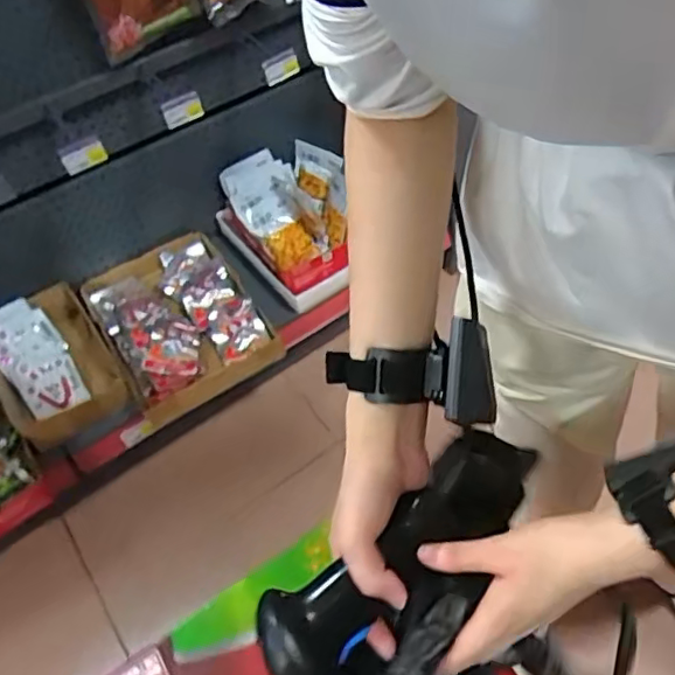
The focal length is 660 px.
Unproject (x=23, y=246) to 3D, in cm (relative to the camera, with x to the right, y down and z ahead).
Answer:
(-58.0, -17.3, 131.1)

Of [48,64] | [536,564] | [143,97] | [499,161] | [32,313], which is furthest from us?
[32,313]

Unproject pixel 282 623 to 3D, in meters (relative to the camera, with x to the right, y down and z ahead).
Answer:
(-0.031, 0.172, 0.414)

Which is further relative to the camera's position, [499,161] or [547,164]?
[499,161]

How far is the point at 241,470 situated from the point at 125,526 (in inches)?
9.08

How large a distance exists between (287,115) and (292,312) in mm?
463

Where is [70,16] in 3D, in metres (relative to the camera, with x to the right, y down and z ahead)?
(-0.428, -0.524, 1.114)

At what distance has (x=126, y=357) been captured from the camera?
4.268 ft

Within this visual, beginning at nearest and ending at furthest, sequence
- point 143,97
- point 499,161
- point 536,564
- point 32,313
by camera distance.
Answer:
point 536,564 → point 499,161 → point 143,97 → point 32,313

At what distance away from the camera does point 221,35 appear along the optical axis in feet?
3.925

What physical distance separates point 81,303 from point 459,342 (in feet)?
3.742

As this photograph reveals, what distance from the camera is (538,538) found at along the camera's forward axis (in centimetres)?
38.5

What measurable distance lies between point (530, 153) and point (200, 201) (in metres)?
1.131

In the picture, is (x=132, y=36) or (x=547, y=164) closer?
(x=547, y=164)

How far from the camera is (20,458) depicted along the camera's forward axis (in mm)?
1199

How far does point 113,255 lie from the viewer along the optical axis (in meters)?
1.391

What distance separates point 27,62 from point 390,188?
92.4 cm

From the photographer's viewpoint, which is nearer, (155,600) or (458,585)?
(458,585)

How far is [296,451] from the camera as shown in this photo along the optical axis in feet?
4.645

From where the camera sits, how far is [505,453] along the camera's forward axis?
53.6cm

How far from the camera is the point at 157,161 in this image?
1.381 meters

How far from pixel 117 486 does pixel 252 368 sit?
340mm

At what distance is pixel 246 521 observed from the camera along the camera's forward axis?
4.426ft
